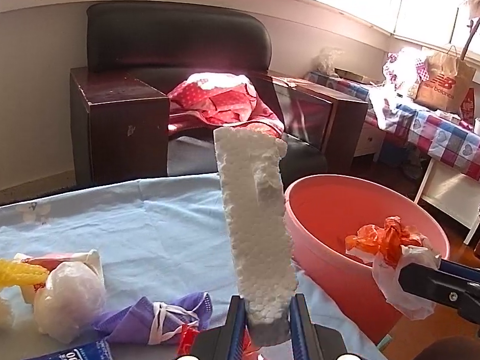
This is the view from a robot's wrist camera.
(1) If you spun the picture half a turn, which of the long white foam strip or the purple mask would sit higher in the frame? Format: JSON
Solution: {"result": "the purple mask"}
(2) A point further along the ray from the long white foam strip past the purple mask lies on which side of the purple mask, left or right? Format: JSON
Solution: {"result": "left"}
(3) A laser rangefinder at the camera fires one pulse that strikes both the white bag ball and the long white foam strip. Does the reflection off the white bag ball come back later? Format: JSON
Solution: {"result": "yes"}
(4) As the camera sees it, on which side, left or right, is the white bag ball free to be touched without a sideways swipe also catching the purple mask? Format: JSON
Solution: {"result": "left"}
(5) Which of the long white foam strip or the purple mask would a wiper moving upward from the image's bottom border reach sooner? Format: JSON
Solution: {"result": "the purple mask"}
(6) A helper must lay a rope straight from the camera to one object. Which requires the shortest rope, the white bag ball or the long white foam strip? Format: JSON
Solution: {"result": "the long white foam strip"}
